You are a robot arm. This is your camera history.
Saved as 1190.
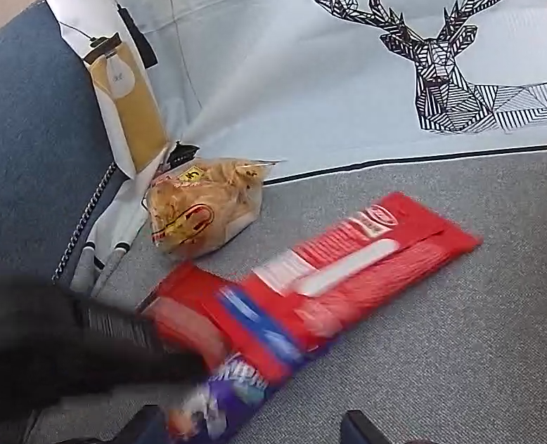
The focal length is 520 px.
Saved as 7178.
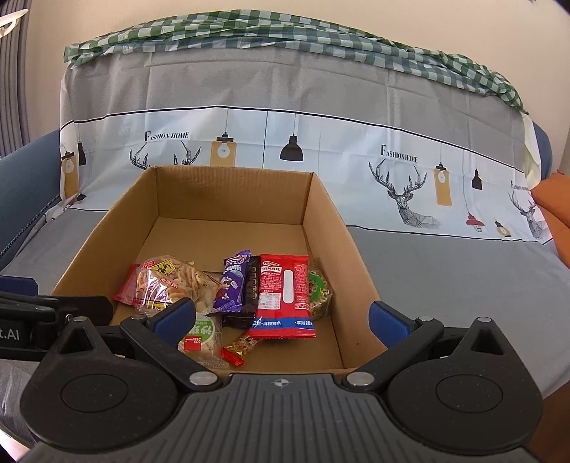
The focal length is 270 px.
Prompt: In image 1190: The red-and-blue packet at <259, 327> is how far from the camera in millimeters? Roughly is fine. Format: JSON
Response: {"result_mm": 246}

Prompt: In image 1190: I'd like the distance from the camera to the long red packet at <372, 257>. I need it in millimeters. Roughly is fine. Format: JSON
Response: {"result_mm": 269}

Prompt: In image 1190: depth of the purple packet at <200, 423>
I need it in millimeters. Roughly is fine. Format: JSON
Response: {"result_mm": 216}

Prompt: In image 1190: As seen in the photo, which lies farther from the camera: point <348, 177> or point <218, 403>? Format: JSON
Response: {"result": "point <348, 177>"}

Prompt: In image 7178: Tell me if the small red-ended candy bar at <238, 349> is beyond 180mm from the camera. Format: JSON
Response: {"result": true}

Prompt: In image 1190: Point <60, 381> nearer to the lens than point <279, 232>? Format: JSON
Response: {"result": true}

